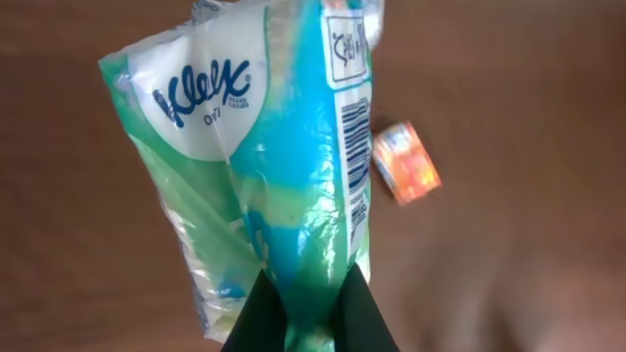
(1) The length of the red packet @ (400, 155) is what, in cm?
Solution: 8.4 cm
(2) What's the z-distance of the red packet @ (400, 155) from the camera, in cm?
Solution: 48.6 cm
